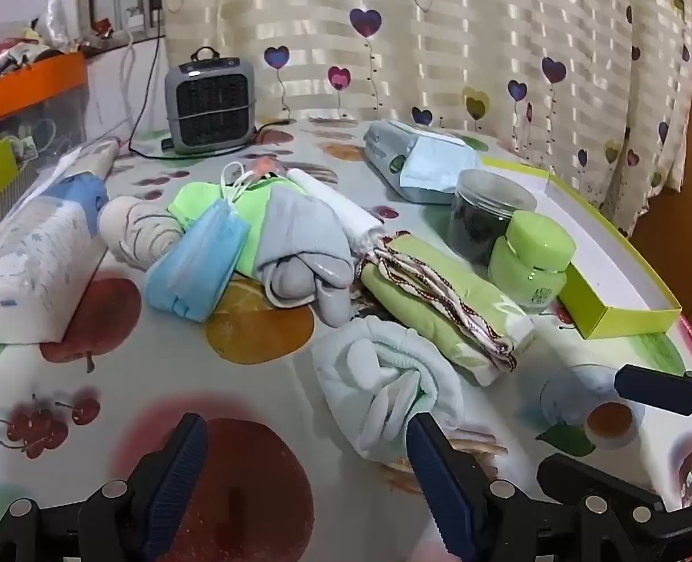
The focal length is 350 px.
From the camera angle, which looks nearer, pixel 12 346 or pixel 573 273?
pixel 12 346

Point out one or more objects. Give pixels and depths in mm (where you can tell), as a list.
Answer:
- rolled green towel [442,305]: 187 mm
- green jar [530,259]: 210 mm
- pale blue glove [379,379]: 127 mm
- grey glove [305,259]: 195 mm
- white roll [340,202]
- mask packet [419,160]: 317 mm

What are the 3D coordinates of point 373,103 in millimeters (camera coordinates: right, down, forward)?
(66, -373, 671)

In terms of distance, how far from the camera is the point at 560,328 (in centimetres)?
23.1

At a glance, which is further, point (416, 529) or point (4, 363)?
point (4, 363)

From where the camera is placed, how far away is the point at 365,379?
0.415 feet

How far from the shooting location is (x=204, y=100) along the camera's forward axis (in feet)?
1.265

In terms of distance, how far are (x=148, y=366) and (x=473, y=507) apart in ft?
0.577

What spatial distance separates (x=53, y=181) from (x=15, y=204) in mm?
326

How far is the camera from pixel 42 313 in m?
0.153

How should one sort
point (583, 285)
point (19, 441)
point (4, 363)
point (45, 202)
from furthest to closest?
1. point (583, 285)
2. point (45, 202)
3. point (4, 363)
4. point (19, 441)

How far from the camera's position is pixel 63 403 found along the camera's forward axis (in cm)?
14.1

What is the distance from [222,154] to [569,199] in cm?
47.0

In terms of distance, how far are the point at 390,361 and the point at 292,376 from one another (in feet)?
0.213

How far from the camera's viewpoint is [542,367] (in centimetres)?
19.9

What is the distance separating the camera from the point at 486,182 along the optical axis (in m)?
0.268

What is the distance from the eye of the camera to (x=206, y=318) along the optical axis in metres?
0.202

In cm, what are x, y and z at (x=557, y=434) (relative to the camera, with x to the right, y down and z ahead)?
(12.4, 8.1, 16.0)
